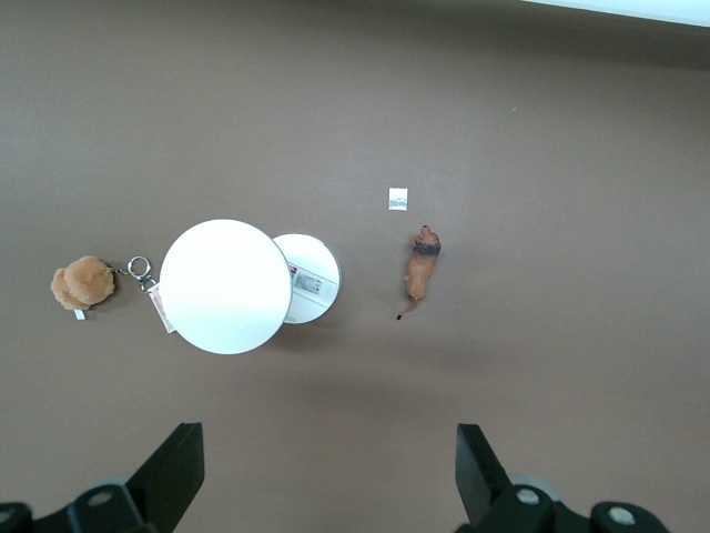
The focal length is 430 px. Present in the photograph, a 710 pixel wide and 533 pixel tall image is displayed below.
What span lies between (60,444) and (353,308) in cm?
46.9

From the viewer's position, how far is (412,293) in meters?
0.543

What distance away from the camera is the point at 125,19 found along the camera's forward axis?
0.574m

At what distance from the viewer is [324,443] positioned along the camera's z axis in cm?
60.2

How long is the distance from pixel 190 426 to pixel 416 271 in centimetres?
41.4

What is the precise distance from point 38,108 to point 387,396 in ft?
2.047

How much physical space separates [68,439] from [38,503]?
0.349 feet

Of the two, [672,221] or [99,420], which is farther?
[99,420]

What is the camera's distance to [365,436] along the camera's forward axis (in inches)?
23.62

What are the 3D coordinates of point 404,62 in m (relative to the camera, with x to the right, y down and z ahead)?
(0.061, -0.276, 0.567)

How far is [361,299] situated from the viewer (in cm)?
58.9

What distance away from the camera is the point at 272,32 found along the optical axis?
0.569 metres

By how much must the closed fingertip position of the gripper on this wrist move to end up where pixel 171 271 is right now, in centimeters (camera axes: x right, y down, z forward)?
(-15.0, -6.2, 20.3)

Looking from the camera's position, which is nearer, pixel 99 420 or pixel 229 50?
pixel 229 50

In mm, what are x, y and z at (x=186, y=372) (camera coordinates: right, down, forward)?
(-241, 142, 603)

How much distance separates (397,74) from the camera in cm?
56.8

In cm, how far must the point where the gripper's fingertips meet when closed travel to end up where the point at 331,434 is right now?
46.9

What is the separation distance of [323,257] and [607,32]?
47.2 cm

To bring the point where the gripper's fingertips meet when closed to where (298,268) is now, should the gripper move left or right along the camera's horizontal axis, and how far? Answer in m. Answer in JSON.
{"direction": "left", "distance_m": 0.067}

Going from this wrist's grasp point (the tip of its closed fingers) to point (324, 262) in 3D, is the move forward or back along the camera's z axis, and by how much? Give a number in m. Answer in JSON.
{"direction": "forward", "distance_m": 0.389}

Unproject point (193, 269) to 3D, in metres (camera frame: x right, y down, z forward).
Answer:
(-0.141, -0.002, 0.366)

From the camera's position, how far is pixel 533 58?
1.841 feet

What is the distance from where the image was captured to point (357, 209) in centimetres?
58.1

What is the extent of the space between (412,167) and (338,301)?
0.206 metres
